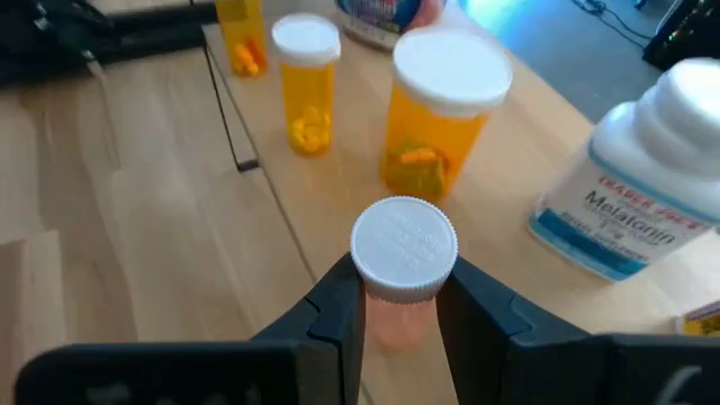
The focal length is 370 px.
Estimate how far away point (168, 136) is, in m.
0.384
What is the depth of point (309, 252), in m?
0.158
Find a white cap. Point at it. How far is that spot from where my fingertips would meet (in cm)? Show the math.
Where the fingertips would meet: pixel (402, 265), depth: about 10.9 cm
White cap: pixel (403, 241), depth: about 8.9 cm
Ahead = object depth - fingertip depth = 8.9 - 10.9 = -2.0 cm
Right of the fingertips: about -0.2 cm
Down from the fingertips: about -0.9 cm
Total distance = sqrt(ahead^2 + right^2 + down^2) = sqrt((-2.0)^2 + (-0.2)^2 + (-0.9)^2) = 2.2 cm
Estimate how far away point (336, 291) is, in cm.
7.7
